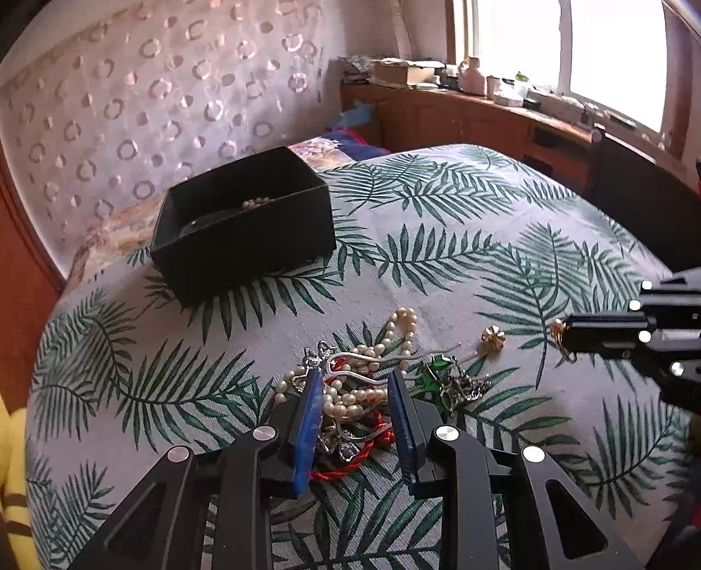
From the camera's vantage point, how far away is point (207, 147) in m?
1.656

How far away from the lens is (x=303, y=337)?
168 millimetres

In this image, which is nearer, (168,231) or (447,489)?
(447,489)

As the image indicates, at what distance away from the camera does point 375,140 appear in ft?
5.838

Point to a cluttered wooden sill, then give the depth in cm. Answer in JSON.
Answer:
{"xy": [498, 109], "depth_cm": 102.2}

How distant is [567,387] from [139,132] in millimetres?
2161

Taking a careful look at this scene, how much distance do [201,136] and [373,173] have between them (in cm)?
185.0

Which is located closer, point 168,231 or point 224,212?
point 168,231

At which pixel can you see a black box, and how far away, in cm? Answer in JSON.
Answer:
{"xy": [244, 221], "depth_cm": 17.2}

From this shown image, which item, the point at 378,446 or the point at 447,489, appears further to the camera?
the point at 378,446

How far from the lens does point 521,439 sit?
11.0cm

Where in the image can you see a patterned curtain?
(145, 104)

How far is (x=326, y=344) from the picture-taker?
16.1cm

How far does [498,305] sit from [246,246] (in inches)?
6.73

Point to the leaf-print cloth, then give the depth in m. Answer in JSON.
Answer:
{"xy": [450, 269], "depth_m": 0.198}

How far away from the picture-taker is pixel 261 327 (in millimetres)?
176

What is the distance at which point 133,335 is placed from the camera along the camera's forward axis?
179 millimetres

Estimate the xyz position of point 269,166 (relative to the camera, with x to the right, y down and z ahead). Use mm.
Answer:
(-81, -119, 265)

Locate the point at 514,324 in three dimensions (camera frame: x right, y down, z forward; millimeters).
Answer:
(103, 23, 160)

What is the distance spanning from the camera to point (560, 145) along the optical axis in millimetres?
858

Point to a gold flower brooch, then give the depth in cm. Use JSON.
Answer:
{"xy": [492, 336], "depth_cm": 14.8}

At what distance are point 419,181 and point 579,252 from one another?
0.185 meters
